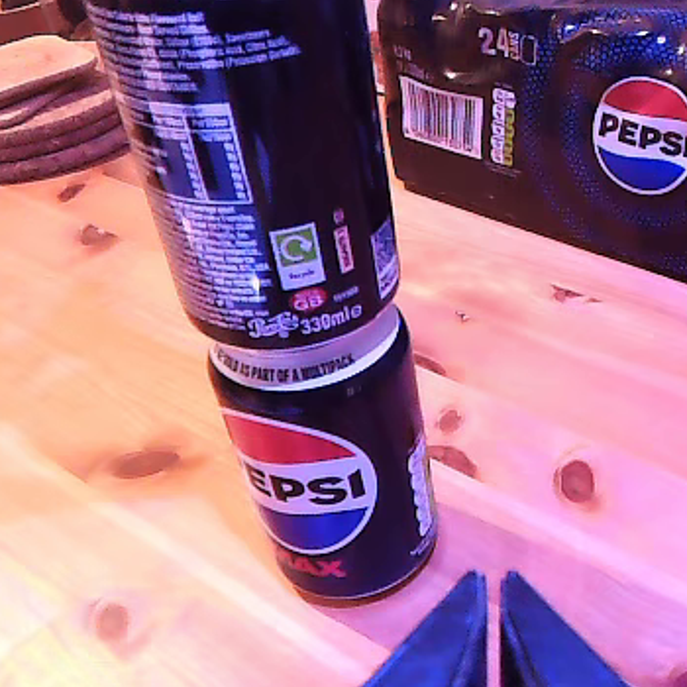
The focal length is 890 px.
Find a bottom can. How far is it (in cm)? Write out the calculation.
Position in the image: (332, 446)
Opposite edges: (246, 480), (425, 441)
Apparent span = sqrt((425 - 246)^2 + (480 - 441)^2) = 183 px
True span: about 6.1 cm
Distance from the camera = focal length * true span / apparent span = 890 * 6.1 / 183 = 29.7 cm
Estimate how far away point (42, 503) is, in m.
0.378
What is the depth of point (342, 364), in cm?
26.0
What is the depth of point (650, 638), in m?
0.309
